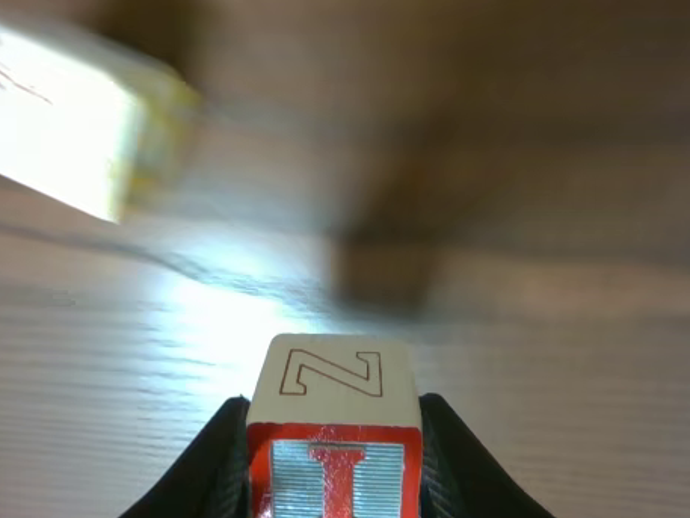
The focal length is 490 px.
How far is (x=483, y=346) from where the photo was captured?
5.53 inches

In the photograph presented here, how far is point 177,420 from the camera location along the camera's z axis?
0.161 m

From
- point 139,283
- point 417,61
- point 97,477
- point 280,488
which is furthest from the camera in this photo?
point 97,477

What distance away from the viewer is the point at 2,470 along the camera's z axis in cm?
17.9

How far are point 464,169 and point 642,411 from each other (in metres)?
0.087

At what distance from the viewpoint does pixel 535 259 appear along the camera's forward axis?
130 millimetres

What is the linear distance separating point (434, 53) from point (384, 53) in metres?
0.012

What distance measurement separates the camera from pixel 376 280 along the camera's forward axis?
0.137 m

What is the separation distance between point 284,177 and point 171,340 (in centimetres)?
6.4

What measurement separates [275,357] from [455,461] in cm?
4.1

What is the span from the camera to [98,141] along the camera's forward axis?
10.0 cm

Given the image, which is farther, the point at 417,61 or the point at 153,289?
the point at 153,289

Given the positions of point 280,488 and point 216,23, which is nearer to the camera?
point 280,488

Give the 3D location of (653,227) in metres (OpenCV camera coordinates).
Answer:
(0.077, -0.008, 0.124)

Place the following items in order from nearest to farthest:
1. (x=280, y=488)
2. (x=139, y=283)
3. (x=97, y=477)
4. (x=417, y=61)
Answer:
1. (x=280, y=488)
2. (x=417, y=61)
3. (x=139, y=283)
4. (x=97, y=477)

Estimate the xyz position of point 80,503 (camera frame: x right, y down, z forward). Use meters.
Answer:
(-0.100, 0.092, 0.180)

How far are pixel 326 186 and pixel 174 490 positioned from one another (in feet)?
0.281

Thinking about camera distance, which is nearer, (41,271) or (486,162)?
(486,162)

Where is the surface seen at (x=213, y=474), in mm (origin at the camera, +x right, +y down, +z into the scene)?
(-18, 29, 66)

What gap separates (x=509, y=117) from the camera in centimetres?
11.9

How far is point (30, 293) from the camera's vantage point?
150 millimetres

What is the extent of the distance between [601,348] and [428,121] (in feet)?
0.257

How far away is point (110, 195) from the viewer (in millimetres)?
104
